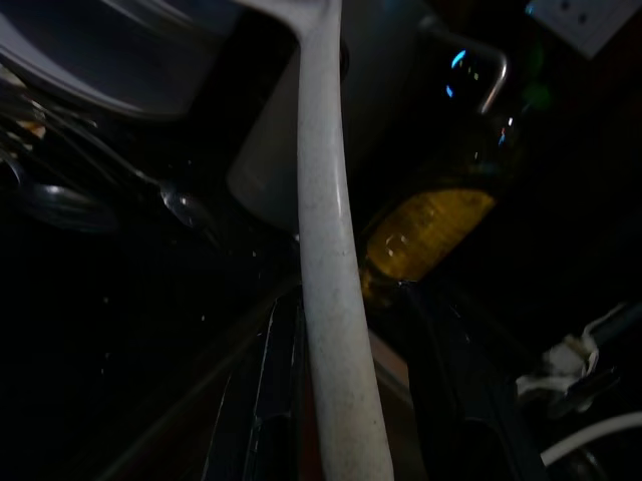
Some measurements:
What depth would a depth sensor at the camera report for the point at (107, 298)? Tell me briefly. Answer: Close to 22.8 centimetres.
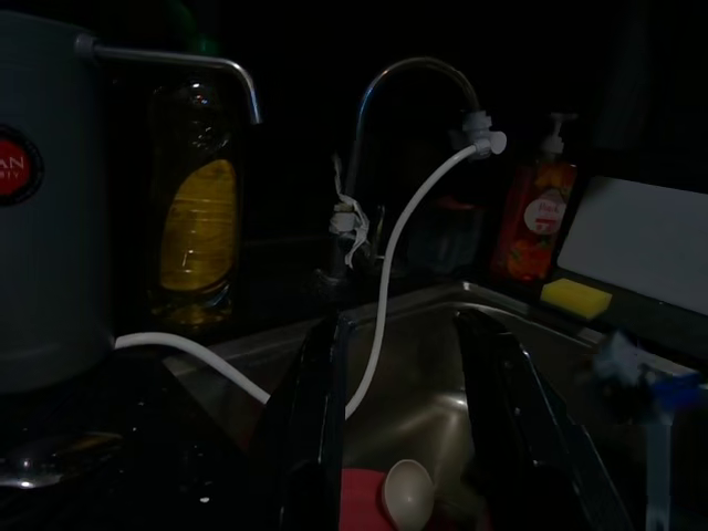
What depth would a depth sensor at the camera report for the point at (443, 309)? Tell me briefly. Answer: Close to 67.2 centimetres.
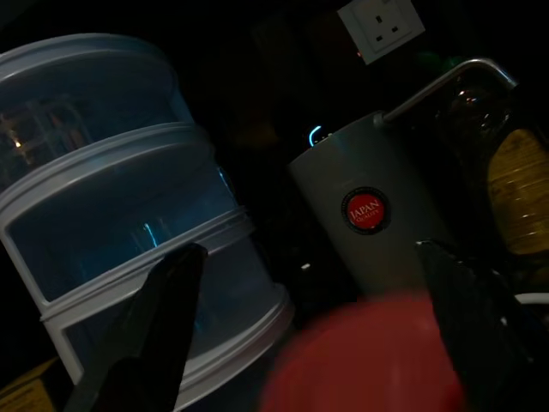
What depth would a depth sensor at the camera report for the point at (21, 121)? Tell me briefly. Answer: Close to 29.8 centimetres.
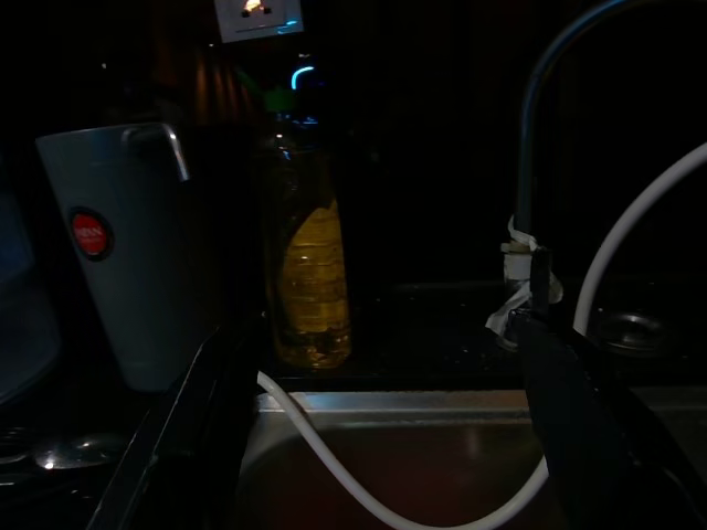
What depth would a depth sensor at the camera report for the point at (303, 371)? Tell me briefly. Answer: Close to 44.0 centimetres.
